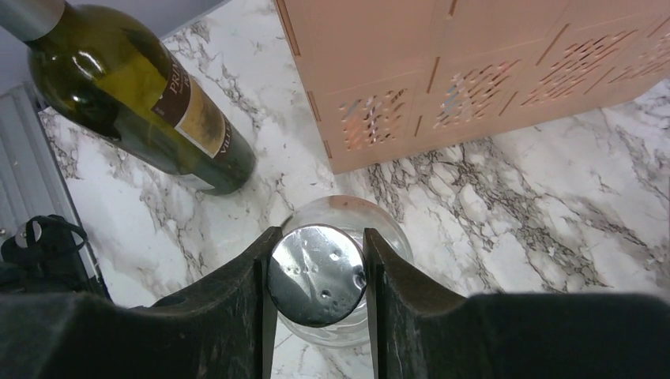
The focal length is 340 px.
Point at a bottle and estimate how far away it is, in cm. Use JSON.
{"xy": [112, 80], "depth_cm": 18.8}
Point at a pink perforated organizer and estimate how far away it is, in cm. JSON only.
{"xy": [431, 74], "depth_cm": 22.3}
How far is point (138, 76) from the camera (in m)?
0.197
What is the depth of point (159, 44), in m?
0.212
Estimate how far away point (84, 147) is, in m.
0.405
